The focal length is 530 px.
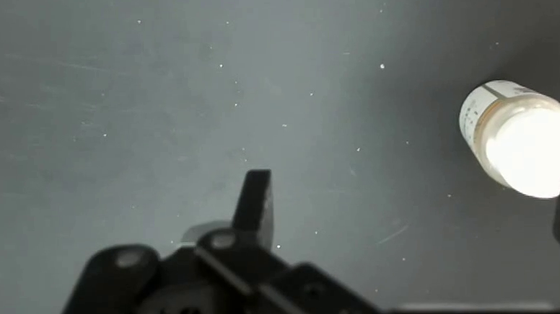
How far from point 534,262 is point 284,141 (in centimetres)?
19.7

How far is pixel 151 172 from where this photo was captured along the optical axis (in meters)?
0.408

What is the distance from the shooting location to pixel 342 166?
0.376 metres

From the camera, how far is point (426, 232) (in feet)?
1.235

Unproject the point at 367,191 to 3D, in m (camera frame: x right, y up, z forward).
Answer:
(0.063, -0.025, 0.377)

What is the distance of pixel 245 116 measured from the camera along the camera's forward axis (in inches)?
14.98

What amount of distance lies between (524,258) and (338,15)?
215mm

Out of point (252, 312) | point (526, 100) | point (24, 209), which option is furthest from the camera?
point (24, 209)

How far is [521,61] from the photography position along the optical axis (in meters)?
0.332

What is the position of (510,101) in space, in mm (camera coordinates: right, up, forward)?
(118, 28, 261)

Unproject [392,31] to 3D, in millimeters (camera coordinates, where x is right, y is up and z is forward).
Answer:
(75, 84, 344)

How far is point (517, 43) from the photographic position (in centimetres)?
32.9

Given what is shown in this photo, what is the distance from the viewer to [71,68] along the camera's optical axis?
39.8cm

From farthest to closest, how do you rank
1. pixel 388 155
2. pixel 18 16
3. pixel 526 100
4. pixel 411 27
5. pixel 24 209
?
pixel 24 209
pixel 18 16
pixel 388 155
pixel 411 27
pixel 526 100

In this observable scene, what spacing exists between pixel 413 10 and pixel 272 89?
0.361ft

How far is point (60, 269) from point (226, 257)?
38.2 centimetres

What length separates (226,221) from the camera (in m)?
0.407

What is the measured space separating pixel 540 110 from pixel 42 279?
400mm

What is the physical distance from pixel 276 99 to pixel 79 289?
0.918 ft

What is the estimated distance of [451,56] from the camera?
0.340 meters

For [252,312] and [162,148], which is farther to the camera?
[162,148]

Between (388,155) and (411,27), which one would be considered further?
(388,155)
